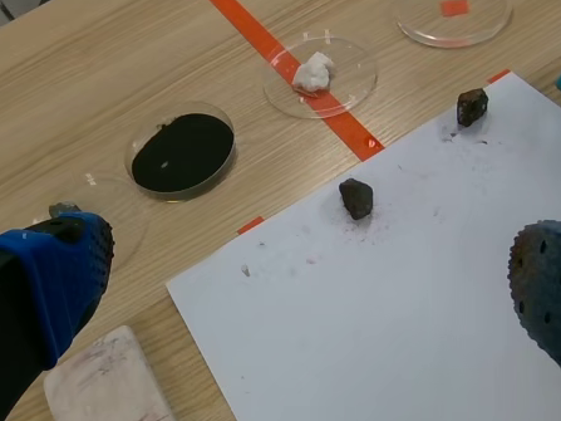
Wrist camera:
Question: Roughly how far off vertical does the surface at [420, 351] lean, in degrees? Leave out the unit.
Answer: 89

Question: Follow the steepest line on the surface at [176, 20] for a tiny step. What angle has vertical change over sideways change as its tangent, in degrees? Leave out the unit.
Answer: 0

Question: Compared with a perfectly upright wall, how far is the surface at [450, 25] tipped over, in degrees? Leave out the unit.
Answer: 90

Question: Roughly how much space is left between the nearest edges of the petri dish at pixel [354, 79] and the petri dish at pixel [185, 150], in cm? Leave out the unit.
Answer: 4

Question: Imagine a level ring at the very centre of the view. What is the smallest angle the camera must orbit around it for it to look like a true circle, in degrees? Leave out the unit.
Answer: 34

